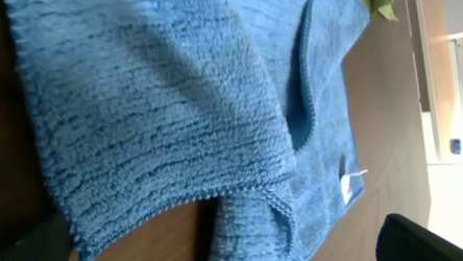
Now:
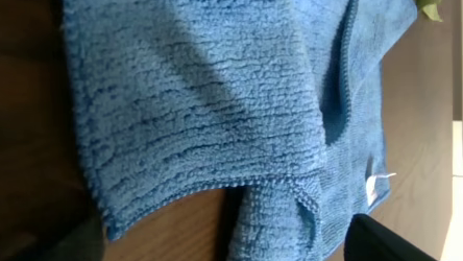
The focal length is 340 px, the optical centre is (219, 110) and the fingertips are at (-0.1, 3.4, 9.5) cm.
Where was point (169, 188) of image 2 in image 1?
[143, 207]
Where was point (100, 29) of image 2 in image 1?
[55, 66]
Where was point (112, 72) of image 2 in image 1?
[71, 104]
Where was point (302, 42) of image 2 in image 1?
[259, 54]
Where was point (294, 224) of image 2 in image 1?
[270, 231]
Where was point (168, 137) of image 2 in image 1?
[137, 158]
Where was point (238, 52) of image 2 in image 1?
[197, 71]
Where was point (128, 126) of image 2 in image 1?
[95, 153]
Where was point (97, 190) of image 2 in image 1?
[66, 217]
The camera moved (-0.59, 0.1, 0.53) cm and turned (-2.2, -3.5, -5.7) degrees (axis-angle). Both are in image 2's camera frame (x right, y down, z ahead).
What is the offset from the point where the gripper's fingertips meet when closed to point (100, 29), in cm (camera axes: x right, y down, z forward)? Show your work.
In image 1: (55, 66)
Lens distortion: small
Corrected for the turn = (55, 66) rotated by (2.2, 3.5, 5.7) degrees = (85, 39)
Disparity in x = 85 - 100 = -15 px
Pixels from centre = 85 - 219 = -134 px
Depth = (focal length × move right - pixels from centre × move ahead) / disparity = (340 × (-0.59) - (-134) × 0.53) / (-15) = (-200.6 - (-71.02)) / (-15) = -129.58 / (-15) = 8.6 cm
Right of the camera = (x - centre x) × depth / focal length = (100 - 219) × 8.6 / 340 = -3.0 cm
Down from the camera = (y - centre y) × depth / focal length = (29 - 110) × 8.6 / 340 = -2.0 cm
Offset = (right, down, depth) - fingertips = (-3.0, -2.0, 8.6) - (-0.1, 3.4, 9.5) = (-2.9, -5.4, -0.9) cm
Between the fingers? no
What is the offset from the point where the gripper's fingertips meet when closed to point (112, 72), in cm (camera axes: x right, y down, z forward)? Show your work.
In image 1: (71, 104)
Lens distortion: small
Corrected for the turn = (71, 104) rotated by (2.2, 3.5, 5.7) degrees = (97, 78)
Disparity in x = 97 - 112 = -15 px
Pixels from centre = 97 - 219 = -122 px
Depth = (focal length × move right - pixels from centre × move ahead) / disparity = (340 × (-0.59) - (-122) × 0.53) / (-15) = (-200.6 - (-64.66)) / (-15) = -135.94 / (-15) = 9.1 cm
Right of the camera = (x - centre x) × depth / focal length = (112 - 219) × 9.1 / 340 = -2.9 cm
Down from the camera = (y - centre y) × depth / focal length = (72 - 110) × 9.1 / 340 = -1.0 cm
Offset = (right, down, depth) - fingertips = (-2.9, -1.0, 9.1) - (-0.1, 3.4, 9.5) = (-2.8, -4.4, -0.4) cm
Between the fingers? no
